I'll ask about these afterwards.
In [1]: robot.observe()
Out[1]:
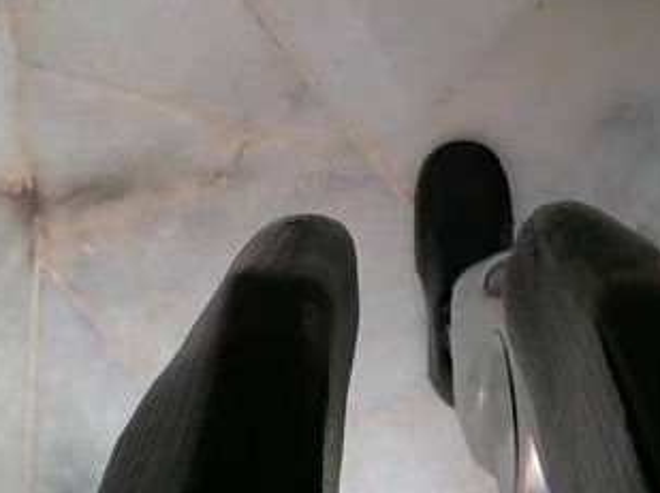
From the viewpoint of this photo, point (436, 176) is 645 mm away.
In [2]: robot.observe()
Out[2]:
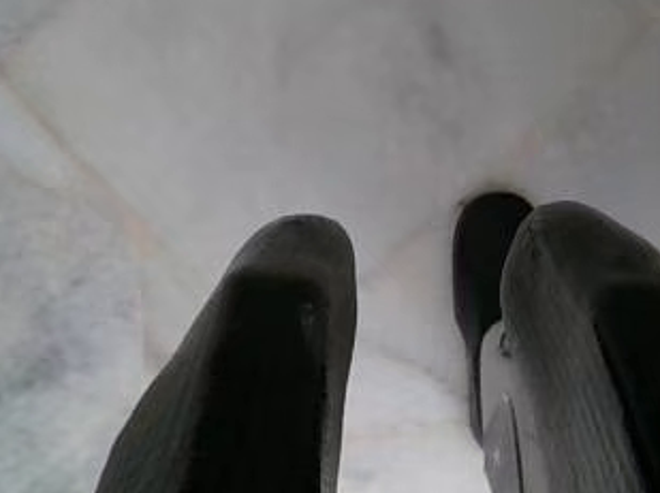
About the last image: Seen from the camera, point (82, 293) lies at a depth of 690 mm.
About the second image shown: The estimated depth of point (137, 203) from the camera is 679 mm.
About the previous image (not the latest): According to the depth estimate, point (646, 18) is 632 mm from the camera.
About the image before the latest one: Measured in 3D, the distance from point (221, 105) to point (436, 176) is 171 mm.
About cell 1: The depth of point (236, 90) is 655 mm.
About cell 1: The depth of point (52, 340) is 688 mm.
